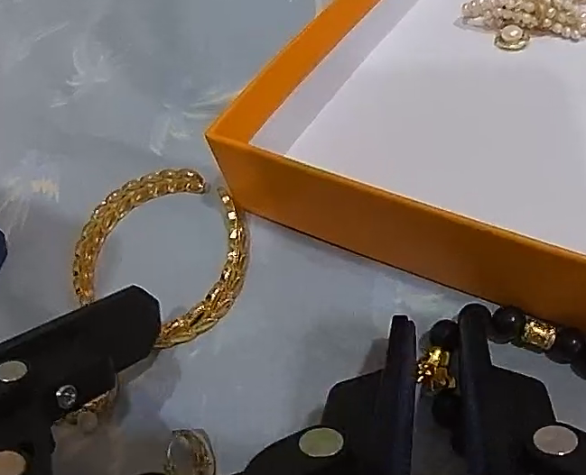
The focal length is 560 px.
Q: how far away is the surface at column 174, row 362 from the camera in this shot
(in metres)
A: Roughly 0.15 m from the viewpoint.
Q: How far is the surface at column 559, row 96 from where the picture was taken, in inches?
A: Close to 7 in.
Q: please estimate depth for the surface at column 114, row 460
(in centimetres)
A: The surface at column 114, row 460 sits about 14 cm away.
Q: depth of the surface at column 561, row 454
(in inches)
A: Roughly 3 in from the viewpoint.
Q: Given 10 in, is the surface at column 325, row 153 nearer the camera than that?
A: Yes
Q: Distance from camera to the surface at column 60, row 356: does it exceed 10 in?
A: No
